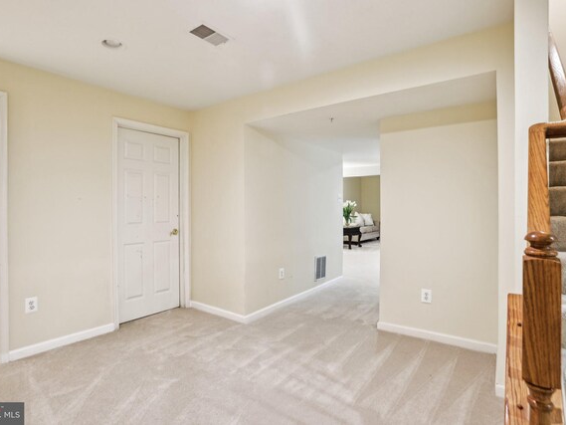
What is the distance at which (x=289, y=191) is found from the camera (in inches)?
159

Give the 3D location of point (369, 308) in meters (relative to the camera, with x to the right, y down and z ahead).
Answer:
(0.98, 1.09, 3.85)

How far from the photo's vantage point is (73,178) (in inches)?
111

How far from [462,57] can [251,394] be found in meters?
2.52

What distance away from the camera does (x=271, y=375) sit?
2303 mm

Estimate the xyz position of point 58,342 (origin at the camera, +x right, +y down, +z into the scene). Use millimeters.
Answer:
(-1866, 1081, 2726)

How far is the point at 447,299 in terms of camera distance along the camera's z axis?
2.92 metres

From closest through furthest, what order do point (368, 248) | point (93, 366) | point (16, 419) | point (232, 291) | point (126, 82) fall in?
point (16, 419) < point (93, 366) < point (126, 82) < point (232, 291) < point (368, 248)

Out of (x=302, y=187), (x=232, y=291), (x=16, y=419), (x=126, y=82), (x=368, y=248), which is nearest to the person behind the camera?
(x=16, y=419)

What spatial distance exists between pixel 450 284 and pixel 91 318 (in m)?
3.16

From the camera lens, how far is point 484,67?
2127 mm

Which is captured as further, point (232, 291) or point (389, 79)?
point (232, 291)

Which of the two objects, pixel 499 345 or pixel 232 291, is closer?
pixel 499 345

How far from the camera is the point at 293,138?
13.4 ft

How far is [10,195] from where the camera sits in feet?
8.07

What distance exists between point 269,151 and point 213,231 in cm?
107

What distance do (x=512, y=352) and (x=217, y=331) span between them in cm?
254

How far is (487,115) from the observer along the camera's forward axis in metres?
2.68

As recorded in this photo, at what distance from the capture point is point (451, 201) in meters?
2.88

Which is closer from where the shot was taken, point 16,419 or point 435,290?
point 16,419

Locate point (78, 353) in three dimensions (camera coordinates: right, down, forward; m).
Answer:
(-1.62, 1.12, 2.61)

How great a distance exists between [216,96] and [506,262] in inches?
109

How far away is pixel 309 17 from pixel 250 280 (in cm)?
241
